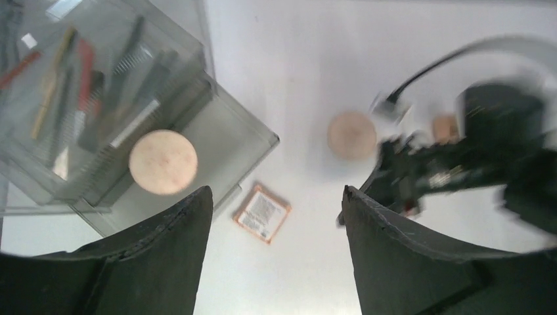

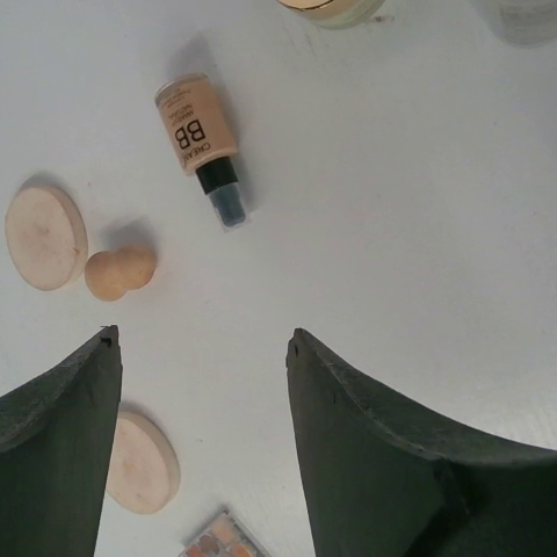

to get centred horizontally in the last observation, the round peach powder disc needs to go right.
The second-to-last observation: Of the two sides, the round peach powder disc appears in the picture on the left.
